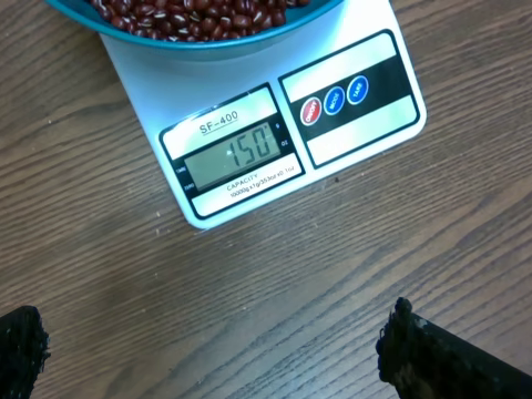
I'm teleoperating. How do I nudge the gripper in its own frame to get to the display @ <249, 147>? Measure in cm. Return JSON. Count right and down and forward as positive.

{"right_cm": 1.7, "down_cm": -0.9, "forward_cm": 12.7}

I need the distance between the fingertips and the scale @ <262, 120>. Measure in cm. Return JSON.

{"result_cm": 13.6}

